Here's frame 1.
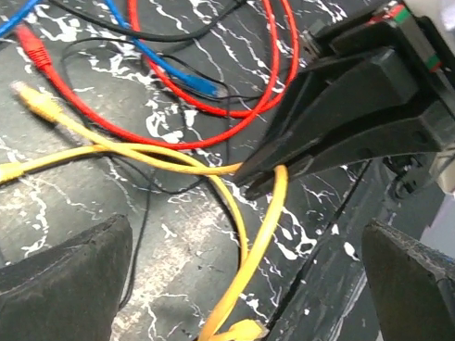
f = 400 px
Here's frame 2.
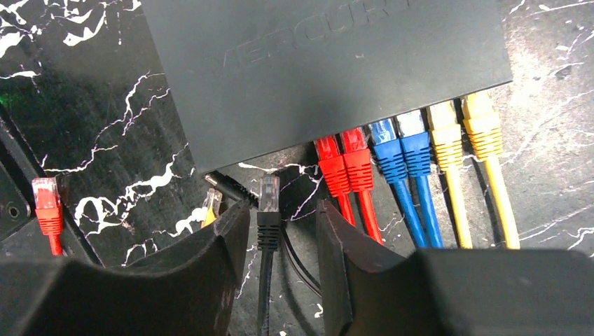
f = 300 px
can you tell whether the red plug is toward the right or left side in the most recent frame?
left
